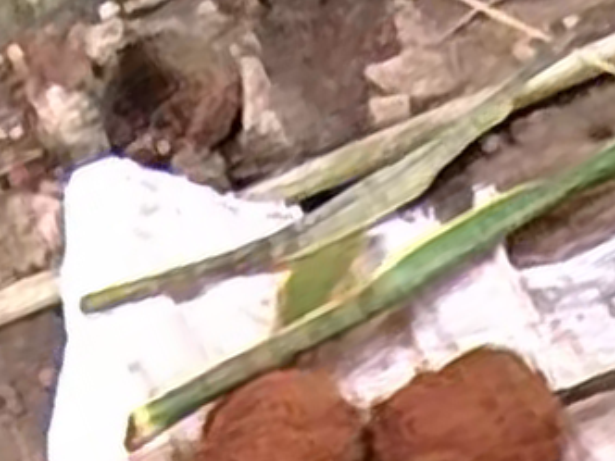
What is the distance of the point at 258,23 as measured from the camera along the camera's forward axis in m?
0.889

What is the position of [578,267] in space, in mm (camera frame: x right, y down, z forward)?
(161, 22, 852)

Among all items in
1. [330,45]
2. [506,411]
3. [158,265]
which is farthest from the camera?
[330,45]

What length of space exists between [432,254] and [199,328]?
13.8 cm

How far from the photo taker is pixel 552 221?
864 millimetres

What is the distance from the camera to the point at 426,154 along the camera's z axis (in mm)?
875

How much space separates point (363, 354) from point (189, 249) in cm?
11.7

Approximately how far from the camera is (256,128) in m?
0.852

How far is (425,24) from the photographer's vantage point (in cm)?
96.0

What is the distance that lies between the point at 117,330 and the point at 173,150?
138 mm

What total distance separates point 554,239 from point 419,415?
183 millimetres

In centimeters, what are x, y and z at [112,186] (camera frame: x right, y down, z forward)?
(-11.4, -2.6, 80.9)

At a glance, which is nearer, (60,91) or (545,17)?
(60,91)

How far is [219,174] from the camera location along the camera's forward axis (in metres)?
0.863

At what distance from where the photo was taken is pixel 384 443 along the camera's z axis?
73.0 centimetres

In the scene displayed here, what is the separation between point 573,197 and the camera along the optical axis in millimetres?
877

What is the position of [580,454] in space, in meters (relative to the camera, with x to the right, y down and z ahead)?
(0.149, 0.123, 0.778)

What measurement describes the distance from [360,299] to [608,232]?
199 millimetres

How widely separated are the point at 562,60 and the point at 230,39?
22.0 centimetres

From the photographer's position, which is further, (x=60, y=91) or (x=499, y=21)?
(x=499, y=21)

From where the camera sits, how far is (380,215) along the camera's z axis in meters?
0.851

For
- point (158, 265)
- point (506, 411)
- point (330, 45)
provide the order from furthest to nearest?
point (330, 45), point (158, 265), point (506, 411)
